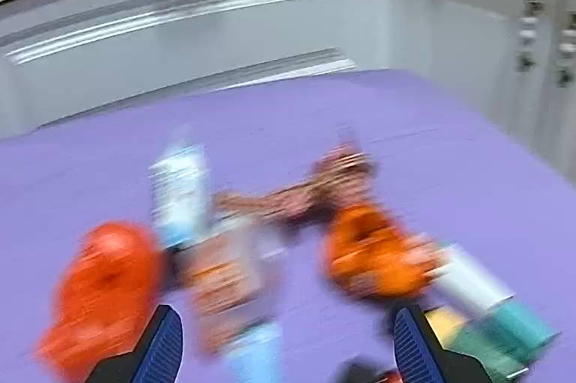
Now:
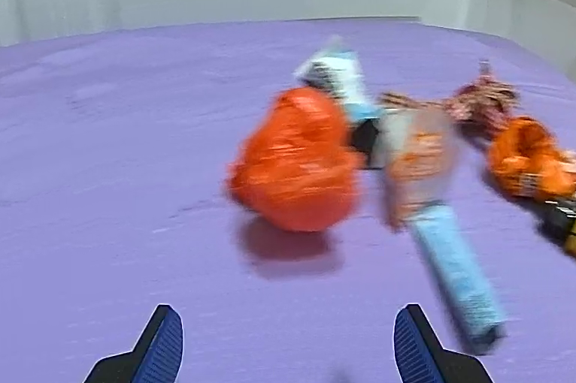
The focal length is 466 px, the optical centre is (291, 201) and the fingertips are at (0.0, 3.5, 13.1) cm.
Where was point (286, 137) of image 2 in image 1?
[78, 291]
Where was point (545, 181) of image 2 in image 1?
[384, 279]
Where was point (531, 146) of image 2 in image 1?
[369, 238]
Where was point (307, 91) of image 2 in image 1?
[119, 224]
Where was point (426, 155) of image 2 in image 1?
[221, 289]
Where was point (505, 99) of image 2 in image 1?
[353, 176]
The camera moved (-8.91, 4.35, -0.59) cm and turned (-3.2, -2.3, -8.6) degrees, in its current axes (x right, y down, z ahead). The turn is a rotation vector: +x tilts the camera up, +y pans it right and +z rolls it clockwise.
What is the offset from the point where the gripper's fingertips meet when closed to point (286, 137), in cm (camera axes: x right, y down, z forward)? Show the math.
Same point in image 1: (78, 291)
Lens distortion: too large to triangulate
Depth ~ 20.4 cm
Right of the camera = (x - centre x) * depth / focal length = (286 - 291) * 20.4 / 466 = -0.2 cm
Down from the camera = (y - centre y) * depth / focal length = (137 - 201) * 20.4 / 466 = -2.8 cm
Offset = (right, down, depth) - fingertips = (-0.2, -2.8, 20.4) - (0.0, 3.5, 13.1) = (-0.2, -6.3, 7.3) cm
Is that point where the fingertips would close? no
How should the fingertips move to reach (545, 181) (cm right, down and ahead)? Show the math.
Same point in image 1: (384, 279)
Lens distortion: too large to triangulate
Depth ~ 22.3 cm
Right of the camera ~ 13.6 cm
Down from the camera ~ -1.1 cm
Offset = (right, down, depth) - fingertips = (13.6, -1.1, 22.3) - (0.0, 3.5, 13.1) = (13.6, -4.6, 9.2) cm
Is that point where the fingertips would close? no
